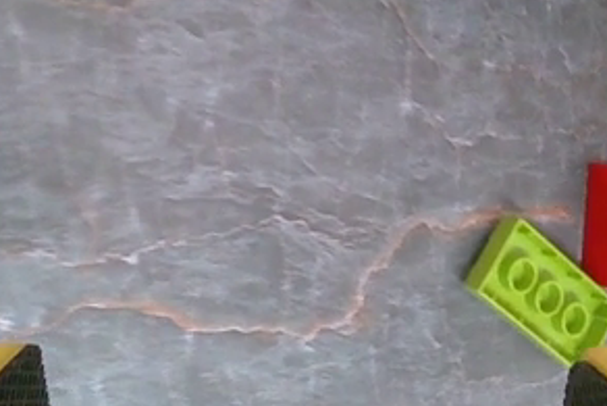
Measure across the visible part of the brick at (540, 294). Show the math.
Real size ≈ 3.2 cm
Edge pixels: (516, 326), (569, 259)
Apparent size = √((569 - 516)² + (326 - 259)²) = 85 px
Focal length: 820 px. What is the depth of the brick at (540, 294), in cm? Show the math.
Depth = focal length · real size / apparent size = 820 · 3.2 / 85 = 30.9 cm
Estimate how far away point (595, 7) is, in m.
0.33
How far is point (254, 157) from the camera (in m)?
0.27
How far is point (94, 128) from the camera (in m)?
0.24
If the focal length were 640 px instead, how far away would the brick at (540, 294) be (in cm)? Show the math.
Depth = focal length · real size / apparent size = 640 · 3.2 / 85 = 24.1 cm
